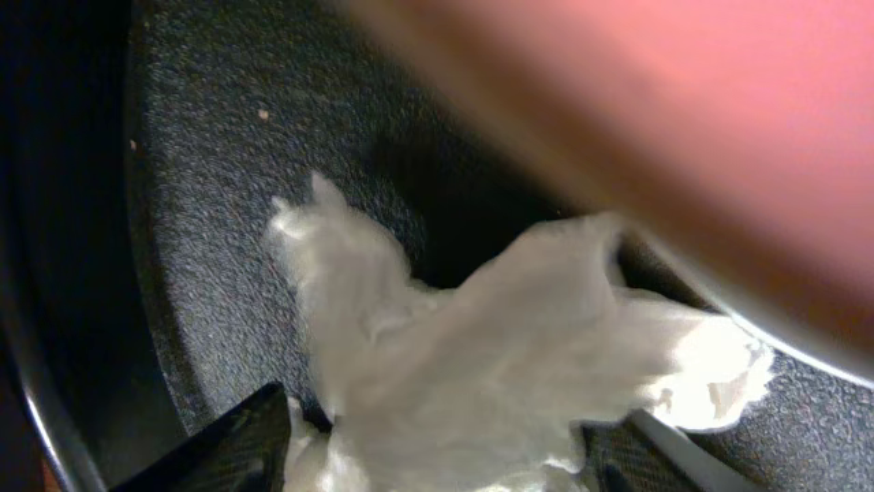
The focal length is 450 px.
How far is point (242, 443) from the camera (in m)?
0.07
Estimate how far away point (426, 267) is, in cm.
9.6
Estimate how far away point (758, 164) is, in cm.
8.4
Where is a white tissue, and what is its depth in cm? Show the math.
Position in the image: (462, 371)
Endpoints: (309, 333), (746, 333)
Apparent size = 746 - 309 = 437 px
Physical size ~ 8.5 cm
Depth = focal length * physical size / apparent size = 450 * 8.5 / 437 = 8.8 cm
